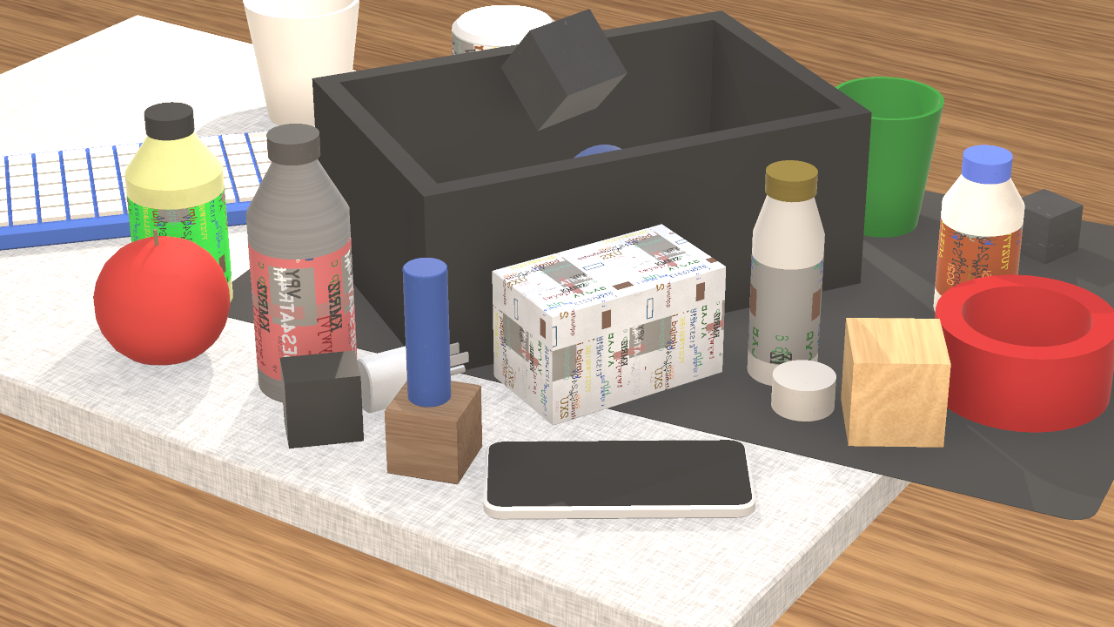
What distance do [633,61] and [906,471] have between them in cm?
40.9

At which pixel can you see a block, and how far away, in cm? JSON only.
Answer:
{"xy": [322, 399], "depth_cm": 128.4}

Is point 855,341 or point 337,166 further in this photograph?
point 337,166

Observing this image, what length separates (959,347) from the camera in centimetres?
130.7

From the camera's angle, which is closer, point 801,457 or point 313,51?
point 801,457

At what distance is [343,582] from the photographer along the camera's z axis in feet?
7.82

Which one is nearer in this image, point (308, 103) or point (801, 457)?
point (801, 457)

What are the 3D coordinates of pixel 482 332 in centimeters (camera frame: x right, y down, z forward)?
(-4.5, 1.1, 136.7)

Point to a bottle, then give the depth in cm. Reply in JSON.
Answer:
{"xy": [980, 221], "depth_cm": 138.6}

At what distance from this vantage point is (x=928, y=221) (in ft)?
5.10

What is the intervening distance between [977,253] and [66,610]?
126.3 centimetres

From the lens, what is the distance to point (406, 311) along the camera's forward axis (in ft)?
4.04

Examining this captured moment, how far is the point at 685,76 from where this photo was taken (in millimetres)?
1574

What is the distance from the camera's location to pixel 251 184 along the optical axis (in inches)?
61.93

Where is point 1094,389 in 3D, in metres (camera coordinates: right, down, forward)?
(0.310, 0.044, 1.308)

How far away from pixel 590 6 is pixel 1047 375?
2.69 metres

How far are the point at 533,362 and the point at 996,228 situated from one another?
0.992ft

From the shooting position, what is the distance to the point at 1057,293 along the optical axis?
135.7 centimetres

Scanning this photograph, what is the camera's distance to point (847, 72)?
3642 mm
